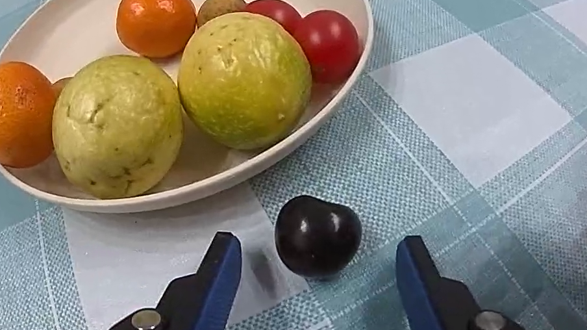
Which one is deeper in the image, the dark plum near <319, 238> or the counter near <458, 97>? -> The counter, I'd say.
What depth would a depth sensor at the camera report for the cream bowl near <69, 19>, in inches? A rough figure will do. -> About 10 in from the camera.
